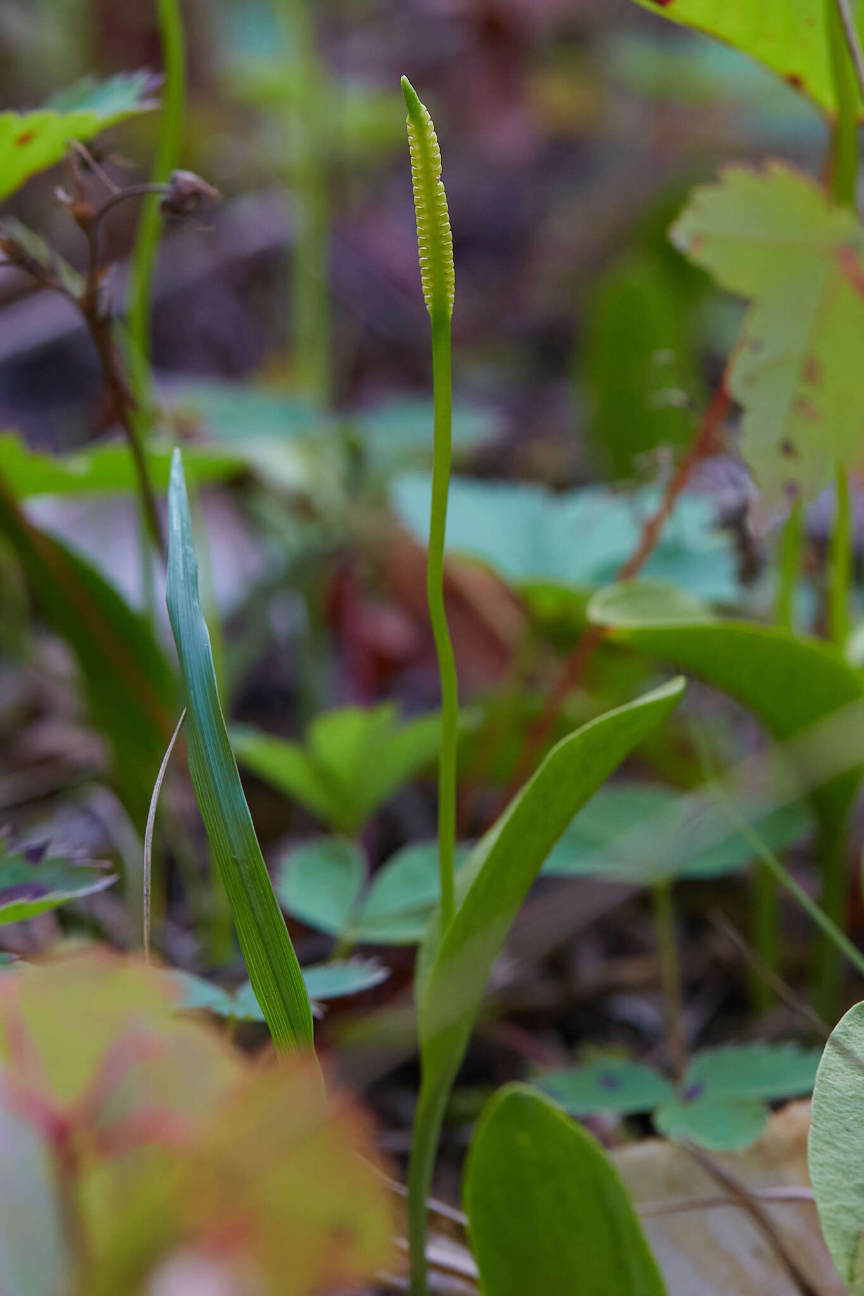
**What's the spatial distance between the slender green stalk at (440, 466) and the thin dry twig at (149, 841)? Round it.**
6 centimetres.

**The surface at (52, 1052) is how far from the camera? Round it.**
17 centimetres.

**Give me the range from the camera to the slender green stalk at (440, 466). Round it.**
22 centimetres.

